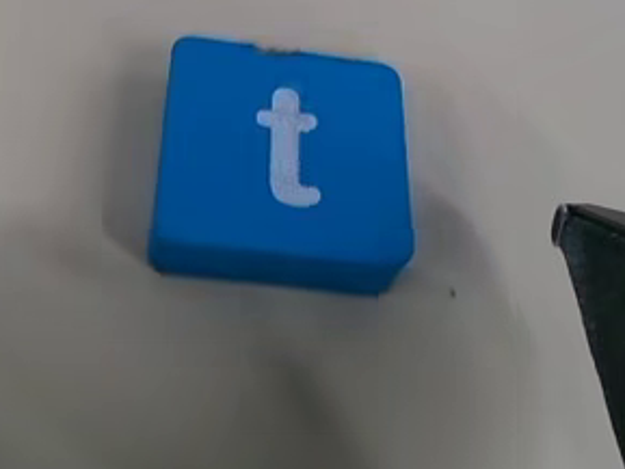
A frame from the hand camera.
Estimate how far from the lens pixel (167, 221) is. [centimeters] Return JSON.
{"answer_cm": 9.8}
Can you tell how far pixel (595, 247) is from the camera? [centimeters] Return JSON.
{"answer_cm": 9.6}
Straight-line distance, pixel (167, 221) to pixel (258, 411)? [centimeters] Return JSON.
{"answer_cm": 2.5}
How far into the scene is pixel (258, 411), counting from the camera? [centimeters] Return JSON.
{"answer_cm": 10.3}
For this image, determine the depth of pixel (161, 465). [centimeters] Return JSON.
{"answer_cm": 9.7}
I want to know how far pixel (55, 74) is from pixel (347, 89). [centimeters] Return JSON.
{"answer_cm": 4.2}
